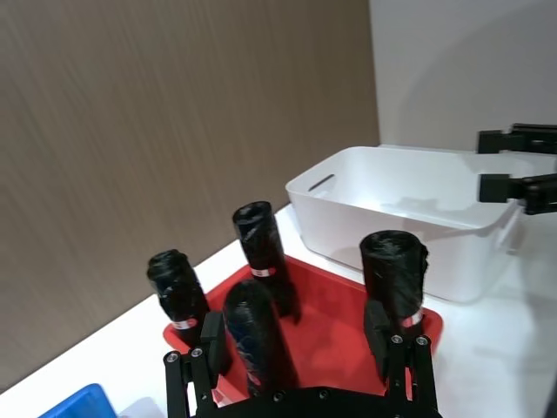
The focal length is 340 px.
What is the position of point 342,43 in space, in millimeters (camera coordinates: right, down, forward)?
(139, -361, 764)

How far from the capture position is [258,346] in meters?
0.249

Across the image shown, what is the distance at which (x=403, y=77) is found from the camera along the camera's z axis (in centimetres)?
81.9

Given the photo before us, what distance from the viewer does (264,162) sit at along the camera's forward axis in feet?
2.212

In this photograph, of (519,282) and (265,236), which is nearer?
(265,236)

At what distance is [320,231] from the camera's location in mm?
515

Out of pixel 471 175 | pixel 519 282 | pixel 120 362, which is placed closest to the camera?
pixel 519 282

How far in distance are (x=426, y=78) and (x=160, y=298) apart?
0.745m

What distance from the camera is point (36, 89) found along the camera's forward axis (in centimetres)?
40.4

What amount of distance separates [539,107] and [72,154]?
2.664 feet

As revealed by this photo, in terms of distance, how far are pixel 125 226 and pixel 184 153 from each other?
14.4 centimetres

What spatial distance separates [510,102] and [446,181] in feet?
0.980

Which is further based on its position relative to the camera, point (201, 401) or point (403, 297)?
point (403, 297)

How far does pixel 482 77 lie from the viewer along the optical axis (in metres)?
0.704

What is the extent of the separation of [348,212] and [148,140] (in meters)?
0.310

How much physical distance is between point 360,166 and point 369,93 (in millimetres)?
321

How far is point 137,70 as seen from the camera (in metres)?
0.478

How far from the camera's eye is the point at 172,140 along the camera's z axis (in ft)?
1.755

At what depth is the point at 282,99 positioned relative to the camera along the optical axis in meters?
0.675

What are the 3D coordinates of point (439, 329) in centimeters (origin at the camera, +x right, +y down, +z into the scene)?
(13.8, 10.8, 29.5)

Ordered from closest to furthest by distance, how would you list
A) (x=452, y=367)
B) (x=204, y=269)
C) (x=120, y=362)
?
(x=452, y=367), (x=120, y=362), (x=204, y=269)

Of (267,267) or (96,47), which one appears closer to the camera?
(267,267)

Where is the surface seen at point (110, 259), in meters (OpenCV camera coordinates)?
(-0.250, 0.080, 0.502)
